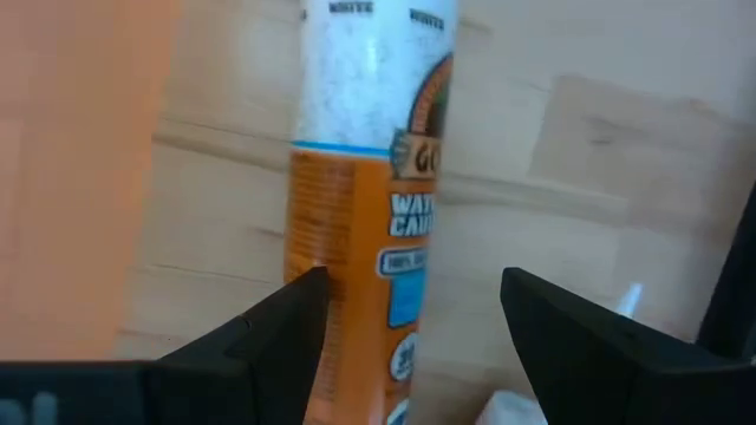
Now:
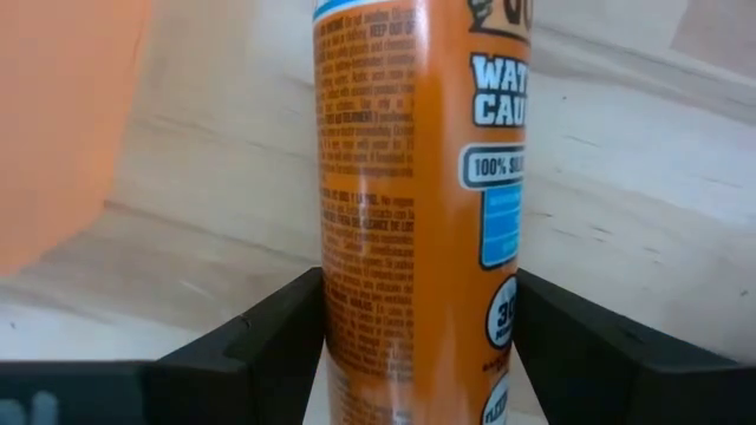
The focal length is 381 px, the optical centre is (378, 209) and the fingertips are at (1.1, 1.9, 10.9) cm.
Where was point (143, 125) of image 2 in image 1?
[145, 272]
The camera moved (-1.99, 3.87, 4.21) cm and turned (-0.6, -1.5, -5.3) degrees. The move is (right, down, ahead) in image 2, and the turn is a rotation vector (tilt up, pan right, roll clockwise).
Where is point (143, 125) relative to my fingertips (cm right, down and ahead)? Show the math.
Match in image 1: (145, 272)
Lens distortion: small
With the camera's turn undone = (145, 272) rotated by (0.6, 1.5, 5.3) degrees = (154, 246)
Shift in y = 246 − 125 = 121 px
Pixels from centre = 246 − 209 = 37 px
Depth = (focal length × move down − pixels from centre × move ahead) ÷ shift = (381 × 3.87 − 37 × 4.21) ÷ 121 = (1474.47 − 155.77) ÷ 121 = 1318.7 ÷ 121 = 10.9 cm
Right of the camera = (x − centre x) × depth ÷ focal length = (143 − 378) × 10.9 ÷ 381 = -6.7 cm
Down from the camera = (y − centre y) × depth ÷ focal length = (125 − 209) × 10.9 ÷ 381 = -2.4 cm
Offset = (right, down, depth) − fingertips = (-6.7, -2.4, 10.9) − (1.1, 1.9, 10.9) = (-7.8, -4.3, 0.0) cm
Between the fingers? no
